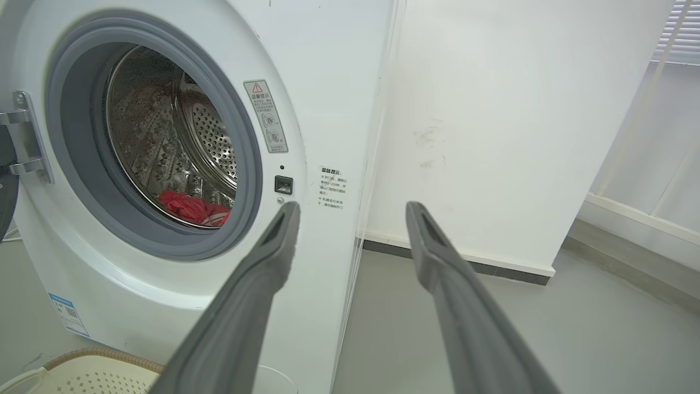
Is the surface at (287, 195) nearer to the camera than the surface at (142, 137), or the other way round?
the surface at (287, 195)
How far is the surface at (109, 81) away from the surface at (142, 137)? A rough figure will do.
about 10 inches
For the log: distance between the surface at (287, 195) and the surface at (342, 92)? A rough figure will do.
about 6 inches
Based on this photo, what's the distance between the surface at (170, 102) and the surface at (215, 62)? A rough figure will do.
about 21 inches
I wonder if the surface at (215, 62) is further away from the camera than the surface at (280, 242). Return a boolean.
true
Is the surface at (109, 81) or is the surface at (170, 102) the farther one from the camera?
the surface at (170, 102)
